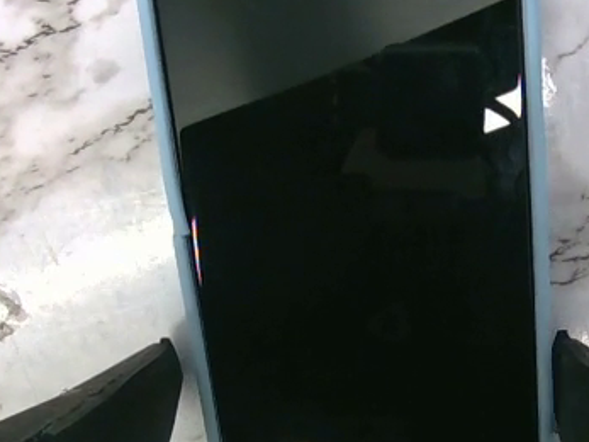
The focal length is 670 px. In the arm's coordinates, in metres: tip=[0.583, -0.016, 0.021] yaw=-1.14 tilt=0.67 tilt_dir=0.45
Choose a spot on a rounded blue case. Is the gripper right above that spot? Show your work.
Rounded blue case: pixel (544, 247)
Spot straight below the gripper: (362, 355)
Error right in the picture ≈ 0.038 m
Error up in the picture ≈ 0.025 m
Picture right, in the arm's axes = (cos(yaw), sin(yaw)) = (cos(-1.14), sin(-1.14)) = (0.418, -0.909)
Picture up, in the arm's axes = (-sin(yaw), cos(yaw)) = (0.909, 0.418)
Move = error right × picture right + error up × picture up = 0.038 × (0.418, -0.909) + 0.025 × (0.909, 0.418) = (0.039, -0.024) m
Target = tip + move = (0.583, -0.016) + (0.039, -0.024) = (0.622, -0.040) m
Distance to move = √(0.039² + (-0.024)²) = 0.046 m
Lined up (within 0.02 m)? 0.046 ≥ 0.02, so no
